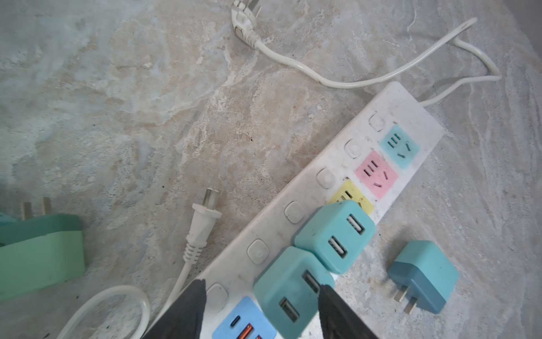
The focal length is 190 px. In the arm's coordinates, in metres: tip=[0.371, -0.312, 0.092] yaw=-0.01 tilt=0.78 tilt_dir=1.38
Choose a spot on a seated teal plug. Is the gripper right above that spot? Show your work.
Seated teal plug: at (290, 294)
Going straight down, the gripper lands at: (252, 270)
Offset right in the image ≈ 0.015 m
Offset up in the image ≈ -0.006 m
Image right, in the arm's axes = (cos(yaw), sin(yaw)) = (cos(-0.01), sin(-0.01)) = (1.000, -0.010)
Image up, in the arm's axes = (-sin(yaw), cos(yaw)) = (0.010, 1.000)
Move = offset right * image right + offset up * image up = 0.015 * (1.000, -0.010) + (-0.006) * (0.010, 1.000) = (0.015, -0.006) m
New position = tip + move = (0.371, -0.312) + (0.015, -0.006) = (0.386, -0.318) m
Distance to move = sqrt(0.015^2 + (-0.006)^2) = 0.016 m
Lined up (within 0.02 m)? 0.016 < 0.02, so yes
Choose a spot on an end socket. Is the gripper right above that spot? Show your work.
End socket: at (399, 147)
Going straight down, the gripper lands at: (252, 270)
Offset right in the image ≈ 0.143 m
Offset up in the image ≈ 0.100 m
Image right, in the arm's axes = (cos(yaw), sin(yaw)) = (cos(-0.01), sin(-0.01)) = (1.000, -0.010)
Image up, in the arm's axes = (-sin(yaw), cos(yaw)) = (0.010, 1.000)
Move = offset right * image right + offset up * image up = 0.143 * (1.000, -0.010) + 0.100 * (0.010, 1.000) = (0.144, 0.099) m
New position = tip + move = (0.371, -0.312) + (0.144, 0.099) = (0.515, -0.213) m
Distance to move = sqrt(0.144^2 + 0.099^2) = 0.175 m
Lined up (within 0.02 m)? 0.175 >= 0.02, so no
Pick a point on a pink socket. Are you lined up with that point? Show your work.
Pink socket: at (377, 174)
Going straight down, the gripper lands at: (252, 270)
Offset right in the image ≈ 0.114 m
Offset up in the image ≈ 0.073 m
Image right, in the arm's axes = (cos(yaw), sin(yaw)) = (cos(-0.01), sin(-0.01)) = (1.000, -0.010)
Image up, in the arm's axes = (-sin(yaw), cos(yaw)) = (0.010, 1.000)
Move = offset right * image right + offset up * image up = 0.114 * (1.000, -0.010) + 0.073 * (0.010, 1.000) = (0.115, 0.072) m
New position = tip + move = (0.371, -0.312) + (0.115, 0.072) = (0.486, -0.240) m
Distance to move = sqrt(0.115^2 + 0.072^2) = 0.136 m
Lined up (within 0.02 m)? 0.136 >= 0.02, so no
